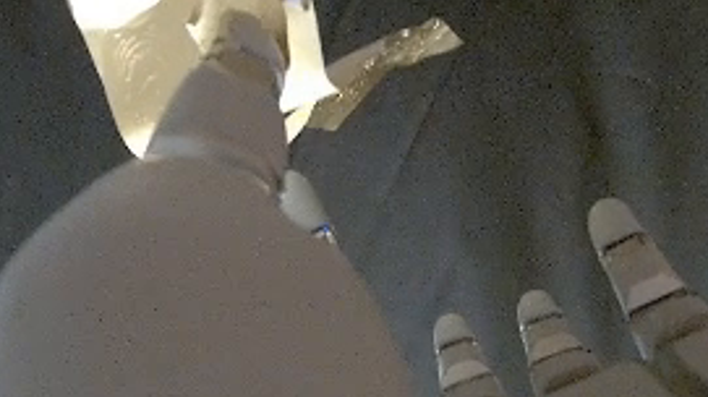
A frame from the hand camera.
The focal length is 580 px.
The estimated depth of pixel 591,22 from the camera is 50.5 centimeters.
Given pixel 335,207 and pixel 651,22, the farther one from the lens is pixel 335,207.
Relative to the camera, pixel 463,3 sits at a depth of 52.0 centimeters.
